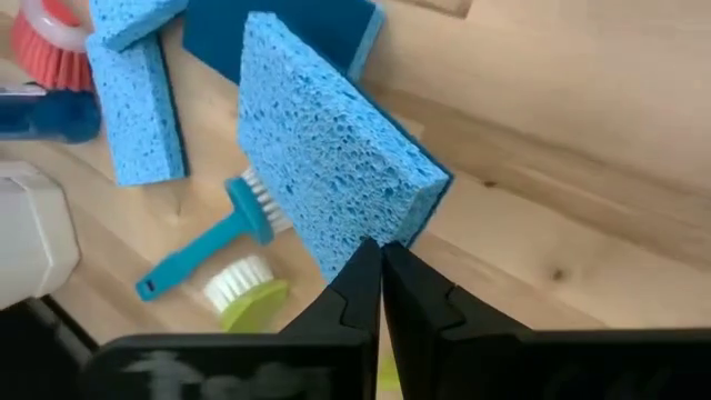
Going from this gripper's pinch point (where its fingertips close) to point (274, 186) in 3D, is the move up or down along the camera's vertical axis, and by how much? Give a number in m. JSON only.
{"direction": "up", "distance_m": 0.023}

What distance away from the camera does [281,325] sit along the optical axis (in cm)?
22.7

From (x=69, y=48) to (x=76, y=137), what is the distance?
0.208ft

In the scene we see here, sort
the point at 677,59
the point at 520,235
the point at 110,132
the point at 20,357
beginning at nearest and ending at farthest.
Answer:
the point at 677,59 < the point at 520,235 < the point at 110,132 < the point at 20,357

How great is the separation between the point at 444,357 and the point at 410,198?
0.049 m

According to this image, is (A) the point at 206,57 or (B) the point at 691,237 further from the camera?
(A) the point at 206,57

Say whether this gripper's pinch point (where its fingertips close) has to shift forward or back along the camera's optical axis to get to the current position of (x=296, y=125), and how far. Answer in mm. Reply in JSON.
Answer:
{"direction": "forward", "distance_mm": 22}

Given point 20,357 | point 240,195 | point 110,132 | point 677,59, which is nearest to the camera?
point 677,59

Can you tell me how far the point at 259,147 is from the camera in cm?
15.6

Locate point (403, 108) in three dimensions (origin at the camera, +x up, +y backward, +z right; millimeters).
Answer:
(39, -161, 22)

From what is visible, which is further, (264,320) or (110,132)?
(110,132)

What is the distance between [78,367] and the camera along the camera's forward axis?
0.383 metres

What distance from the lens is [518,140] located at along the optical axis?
14.1cm

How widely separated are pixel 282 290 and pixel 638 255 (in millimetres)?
165

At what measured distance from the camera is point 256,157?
0.160m

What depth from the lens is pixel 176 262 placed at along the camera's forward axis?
0.251 meters

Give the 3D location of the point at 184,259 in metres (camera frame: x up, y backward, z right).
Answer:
(-0.043, -0.245, -0.115)

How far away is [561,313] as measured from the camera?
0.145 m

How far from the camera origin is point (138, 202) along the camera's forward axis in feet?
0.906

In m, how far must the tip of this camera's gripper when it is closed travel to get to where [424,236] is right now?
0.063

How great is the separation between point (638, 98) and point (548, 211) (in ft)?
0.159

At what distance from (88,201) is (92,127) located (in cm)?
7.8

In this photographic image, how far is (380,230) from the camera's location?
11.1 centimetres

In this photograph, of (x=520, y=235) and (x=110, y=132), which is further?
(x=110, y=132)

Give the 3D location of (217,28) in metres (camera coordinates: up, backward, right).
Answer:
(0.085, -0.181, -0.069)

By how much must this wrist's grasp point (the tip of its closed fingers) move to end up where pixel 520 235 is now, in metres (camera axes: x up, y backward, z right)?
(0.003, -0.038, 0.058)

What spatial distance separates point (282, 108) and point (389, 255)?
7.4 cm
